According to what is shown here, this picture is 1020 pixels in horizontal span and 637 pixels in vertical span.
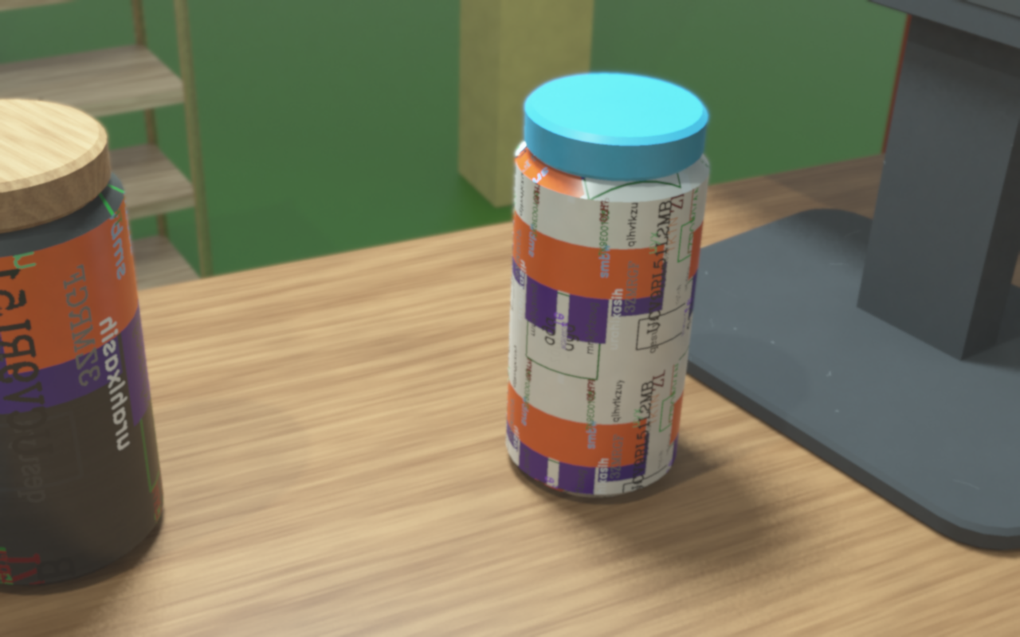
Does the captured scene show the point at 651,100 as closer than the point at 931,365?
Yes

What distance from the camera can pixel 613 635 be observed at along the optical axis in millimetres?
416

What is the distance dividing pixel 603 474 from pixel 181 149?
263.6 centimetres

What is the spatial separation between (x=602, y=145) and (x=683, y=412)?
0.157 meters

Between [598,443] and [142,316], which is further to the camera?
[142,316]

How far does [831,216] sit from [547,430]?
26.7cm

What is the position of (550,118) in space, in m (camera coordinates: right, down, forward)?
(0.013, -0.063, 0.415)

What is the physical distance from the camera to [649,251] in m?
0.421

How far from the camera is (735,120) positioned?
319.8 cm

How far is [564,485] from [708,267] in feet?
0.591

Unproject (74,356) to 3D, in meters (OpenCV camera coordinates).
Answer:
(-0.129, 0.011, 0.389)

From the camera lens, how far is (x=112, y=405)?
1.336 ft

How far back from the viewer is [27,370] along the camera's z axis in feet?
1.253

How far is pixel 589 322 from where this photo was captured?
0.433 m

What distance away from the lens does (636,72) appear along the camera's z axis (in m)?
3.470

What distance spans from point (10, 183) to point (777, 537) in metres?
0.276

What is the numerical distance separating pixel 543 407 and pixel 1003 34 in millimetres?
215

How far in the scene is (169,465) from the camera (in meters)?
0.485

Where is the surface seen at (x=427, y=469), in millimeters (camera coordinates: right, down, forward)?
(-31, 56, 488)

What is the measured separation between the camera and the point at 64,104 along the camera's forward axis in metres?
1.578

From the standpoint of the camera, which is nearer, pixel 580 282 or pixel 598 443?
pixel 580 282

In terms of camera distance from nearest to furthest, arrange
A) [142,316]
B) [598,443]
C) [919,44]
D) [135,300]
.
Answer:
[135,300] < [598,443] < [919,44] < [142,316]

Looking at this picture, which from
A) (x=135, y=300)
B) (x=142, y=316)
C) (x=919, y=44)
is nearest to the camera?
(x=135, y=300)
